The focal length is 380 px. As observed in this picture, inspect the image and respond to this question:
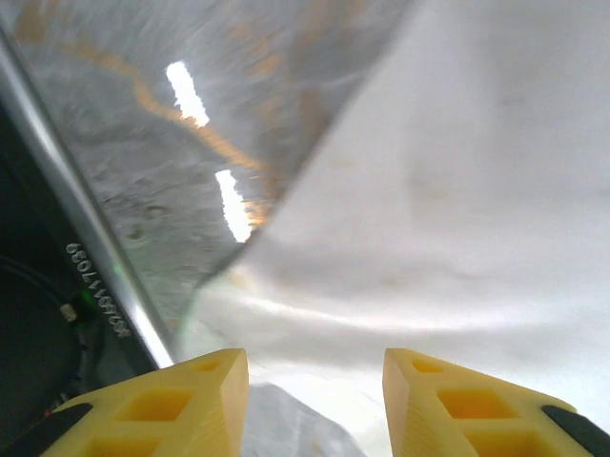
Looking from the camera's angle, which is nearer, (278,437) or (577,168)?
(577,168)

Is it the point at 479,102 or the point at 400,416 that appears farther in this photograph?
the point at 479,102

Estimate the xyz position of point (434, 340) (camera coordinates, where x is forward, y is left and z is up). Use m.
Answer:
(0.147, -0.049, -0.044)

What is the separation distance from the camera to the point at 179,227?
0.135m

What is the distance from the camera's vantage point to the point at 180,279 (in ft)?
0.471

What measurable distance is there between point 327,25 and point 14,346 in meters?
0.136

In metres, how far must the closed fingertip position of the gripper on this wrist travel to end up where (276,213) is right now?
0.057

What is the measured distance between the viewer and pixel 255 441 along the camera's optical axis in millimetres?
175

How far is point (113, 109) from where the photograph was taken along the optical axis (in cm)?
12.1

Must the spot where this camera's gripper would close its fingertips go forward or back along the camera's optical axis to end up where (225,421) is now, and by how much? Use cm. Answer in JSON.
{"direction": "back", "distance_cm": 1.9}

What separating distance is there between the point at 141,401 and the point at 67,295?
87mm

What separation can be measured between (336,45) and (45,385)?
0.142 meters

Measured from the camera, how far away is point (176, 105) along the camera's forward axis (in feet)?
0.391

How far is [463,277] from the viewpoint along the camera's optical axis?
0.136 m

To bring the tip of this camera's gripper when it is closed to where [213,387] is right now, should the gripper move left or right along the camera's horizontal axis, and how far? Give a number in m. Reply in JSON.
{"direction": "left", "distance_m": 0.019}

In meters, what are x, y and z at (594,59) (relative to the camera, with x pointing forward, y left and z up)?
(0.107, -0.082, 0.049)

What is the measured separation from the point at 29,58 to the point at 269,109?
77 mm

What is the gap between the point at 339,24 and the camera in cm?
10.8

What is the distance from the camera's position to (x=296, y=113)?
11.8cm

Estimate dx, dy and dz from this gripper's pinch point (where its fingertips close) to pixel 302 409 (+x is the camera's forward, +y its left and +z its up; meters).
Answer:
(0.072, 0.004, -0.045)

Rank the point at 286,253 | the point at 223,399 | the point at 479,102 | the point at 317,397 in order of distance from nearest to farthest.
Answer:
the point at 223,399, the point at 479,102, the point at 286,253, the point at 317,397

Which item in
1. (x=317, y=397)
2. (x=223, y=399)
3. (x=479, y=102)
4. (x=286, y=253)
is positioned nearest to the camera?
(x=223, y=399)

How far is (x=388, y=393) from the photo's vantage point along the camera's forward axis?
3.47 inches

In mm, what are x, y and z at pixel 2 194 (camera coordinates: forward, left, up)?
(128, 107, 12)

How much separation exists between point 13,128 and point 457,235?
15.6cm

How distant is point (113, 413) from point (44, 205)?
0.104m
